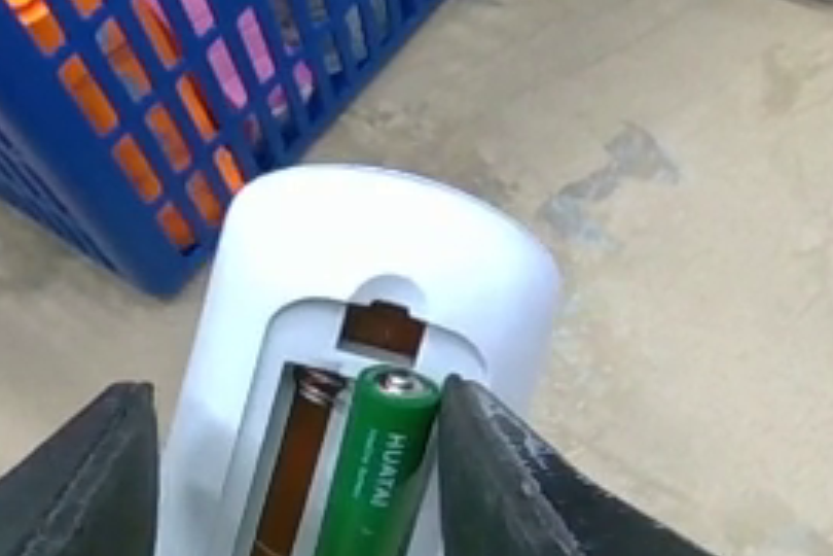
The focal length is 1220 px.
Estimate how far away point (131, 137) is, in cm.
39.2
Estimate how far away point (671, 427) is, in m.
0.391
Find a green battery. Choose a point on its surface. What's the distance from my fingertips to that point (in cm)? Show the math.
Where the fingertips would meet: pixel (293, 409), depth ≈ 14.9 cm
Green battery: pixel (393, 406), depth ≈ 14.8 cm
Ahead = object depth - fingertip depth = 14.8 - 14.9 = -0.1 cm
Right of the fingertips ≈ 1.2 cm
Down from the fingertips ≈ -0.1 cm
Distance = √(ahead² + right² + down²) = √((-0.1)² + 1.2² + (-0.1)²) = 1.2 cm
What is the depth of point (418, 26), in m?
0.510
